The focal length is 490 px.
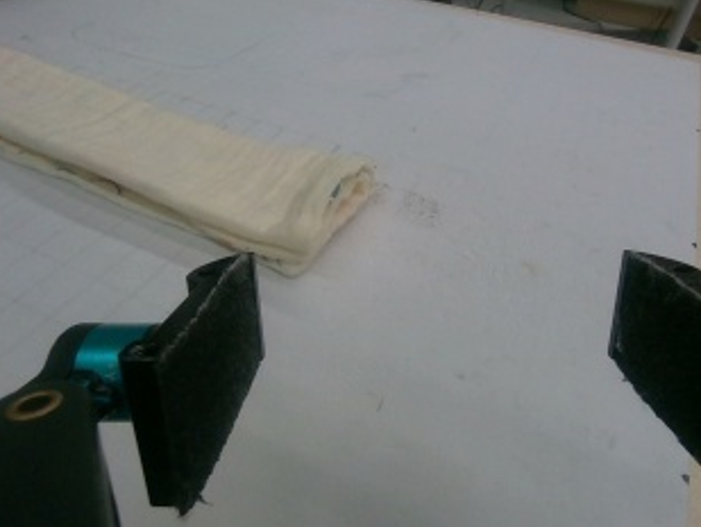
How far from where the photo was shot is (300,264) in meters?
0.22

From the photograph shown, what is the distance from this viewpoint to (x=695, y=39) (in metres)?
1.99

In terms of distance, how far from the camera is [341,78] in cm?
35.4

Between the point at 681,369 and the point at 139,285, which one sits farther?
the point at 139,285

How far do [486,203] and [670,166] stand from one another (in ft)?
0.41

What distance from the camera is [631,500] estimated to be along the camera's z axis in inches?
5.85

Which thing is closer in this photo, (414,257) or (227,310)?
(227,310)

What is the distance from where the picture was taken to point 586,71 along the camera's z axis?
37.0 cm

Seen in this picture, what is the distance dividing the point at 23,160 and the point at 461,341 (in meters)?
0.25

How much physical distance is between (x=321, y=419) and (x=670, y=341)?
0.386 feet

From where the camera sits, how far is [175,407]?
70mm

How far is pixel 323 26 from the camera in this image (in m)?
0.43

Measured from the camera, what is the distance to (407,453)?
0.16 meters

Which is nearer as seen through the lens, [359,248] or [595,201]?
[359,248]

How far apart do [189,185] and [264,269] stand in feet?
0.18

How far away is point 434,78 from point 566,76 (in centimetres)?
10.3

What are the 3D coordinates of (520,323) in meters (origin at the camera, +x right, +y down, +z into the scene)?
(0.070, 0.025, 0.198)

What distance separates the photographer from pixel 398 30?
42.1cm

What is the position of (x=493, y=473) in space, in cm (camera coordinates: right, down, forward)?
(4.6, 6.8, 15.6)

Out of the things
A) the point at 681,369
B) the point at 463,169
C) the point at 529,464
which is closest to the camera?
the point at 681,369

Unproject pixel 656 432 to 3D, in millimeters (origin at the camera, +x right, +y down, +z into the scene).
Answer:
(107, 59, 164)

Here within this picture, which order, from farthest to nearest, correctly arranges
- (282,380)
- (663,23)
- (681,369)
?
1. (663,23)
2. (282,380)
3. (681,369)

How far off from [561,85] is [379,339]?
268 millimetres
